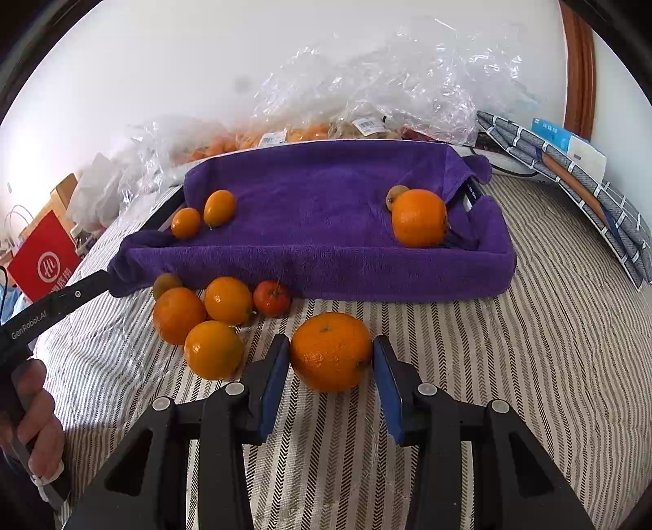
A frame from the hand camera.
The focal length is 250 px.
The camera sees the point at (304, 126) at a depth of 347 mm.
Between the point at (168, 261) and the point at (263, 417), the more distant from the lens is the point at (168, 261).
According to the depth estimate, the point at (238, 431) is 62 mm from the camera.
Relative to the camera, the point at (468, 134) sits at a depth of 240 mm.
